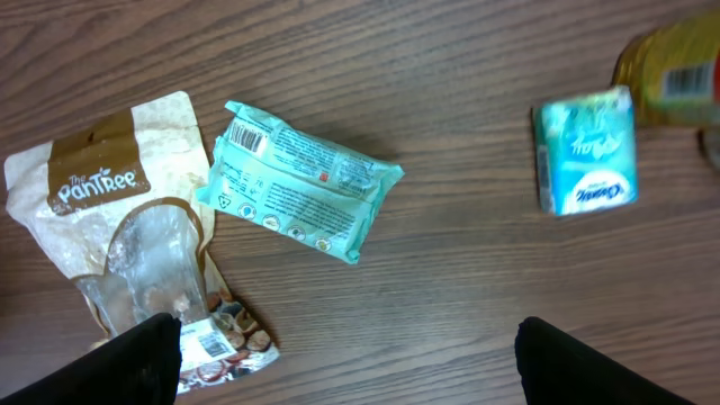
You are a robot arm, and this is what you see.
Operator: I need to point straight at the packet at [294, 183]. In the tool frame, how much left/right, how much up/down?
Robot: left: 43 millimetres and down: 21 millimetres
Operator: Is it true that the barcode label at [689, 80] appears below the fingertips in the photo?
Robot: no
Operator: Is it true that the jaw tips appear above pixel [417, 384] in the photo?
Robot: yes
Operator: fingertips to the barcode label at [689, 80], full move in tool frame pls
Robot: right: 173 millimetres, up: 50 millimetres and forward: 128 millimetres
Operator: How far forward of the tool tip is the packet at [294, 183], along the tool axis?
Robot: 157 millimetres
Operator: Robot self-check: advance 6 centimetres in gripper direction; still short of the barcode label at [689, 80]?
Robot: yes
